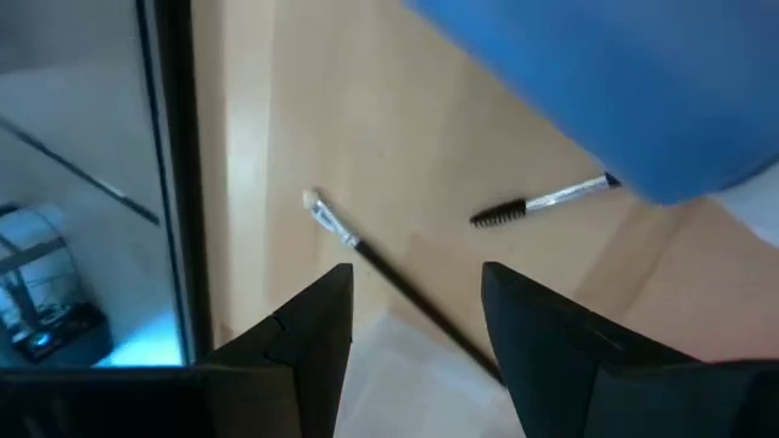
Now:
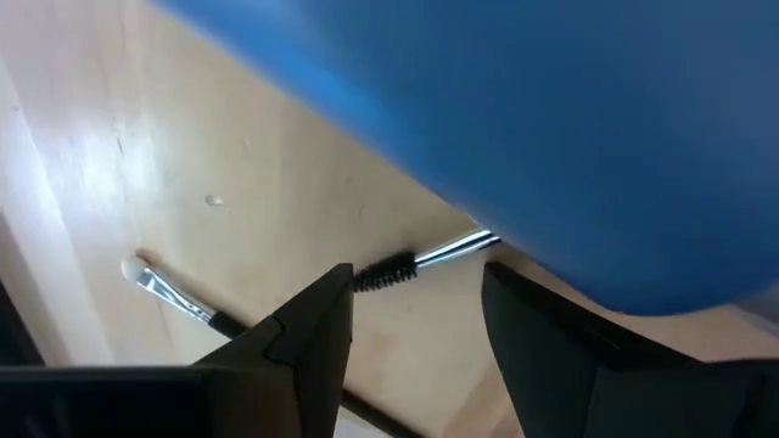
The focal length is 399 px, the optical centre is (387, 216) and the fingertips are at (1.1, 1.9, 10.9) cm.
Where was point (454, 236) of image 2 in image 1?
[566, 186]
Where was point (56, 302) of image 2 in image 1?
[239, 225]
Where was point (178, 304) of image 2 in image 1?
[334, 232]
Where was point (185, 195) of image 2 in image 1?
[362, 147]
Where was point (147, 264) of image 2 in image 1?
[320, 198]
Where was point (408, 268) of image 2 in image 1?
[519, 210]
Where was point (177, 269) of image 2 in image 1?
[339, 204]
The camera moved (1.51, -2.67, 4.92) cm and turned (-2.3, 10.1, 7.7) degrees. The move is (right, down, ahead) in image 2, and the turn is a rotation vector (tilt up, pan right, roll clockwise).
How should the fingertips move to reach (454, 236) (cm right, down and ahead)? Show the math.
Match in image 1: (566, 186)
Lens distortion: small
Corrected for the turn = (566, 186) rotated by (2.3, -10.1, -7.7) degrees = (482, 154)
Shift in y = 154 − 236 = -82 px
Pixels from centre = 154 − 216 = -62 px
Depth = (focal length × move down − pixels from centre × move ahead) ÷ shift = (399 × (-2.67) − (-62) × 4.92) ÷ (-82) = (-1065.33 − (-305.04)) ÷ (-82) = -760.29 ÷ (-82) = 9.3 cm
Right of the camera = (x − centre x) × depth ÷ focal length = (454 − 387) × 9.3 ÷ 399 = 1.6 cm
Down from the camera = (y − centre y) × depth ÷ focal length = (236 − 216) × 9.3 ÷ 399 = 0.5 cm
Offset = (right, down, depth) − fingertips = (1.6, 0.5, 9.3) − (1.1, 1.9, 10.9) = (0.5, -1.4, -1.6) cm
Is that point where the fingertips would close? no
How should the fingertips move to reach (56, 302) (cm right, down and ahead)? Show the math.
Match in image 1: (239, 225)
Lens distortion: small
Corrected for the turn = (239, 225) rotated by (2.3, -10.1, -7.7) degrees = (155, 236)
Shift in x = 155 − 56 = 99 px
Pixels from centre = 155 − 387 = -232 px
Depth = (focal length × move right − pixels from centre × move ahead) ÷ shift = (399 × 1.51 − (-232) × 4.92) ÷ 99 = (602.49 − (-1141.44)) ÷ 99 = 1743.93 ÷ 99 = 17.6 cm
Right of the camera ≈ -14.8 cm
Down from the camera ≈ 3.9 cm
Offset = (right, down, depth) − fingertips = (-14.8, 3.9, 17.6) − (1.1, 1.9, 10.9) = (-15.9, 2.0, 6.7) cm
Is that point where the fingertips would close? no
